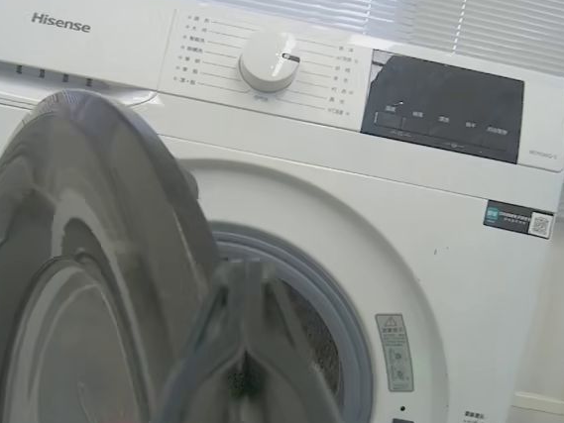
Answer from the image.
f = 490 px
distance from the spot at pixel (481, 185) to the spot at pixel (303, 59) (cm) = 20.2
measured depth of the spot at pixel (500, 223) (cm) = 46.7
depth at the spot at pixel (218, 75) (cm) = 44.4
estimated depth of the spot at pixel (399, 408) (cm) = 49.3
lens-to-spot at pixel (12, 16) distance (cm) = 42.3
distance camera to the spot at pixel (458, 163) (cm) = 46.2
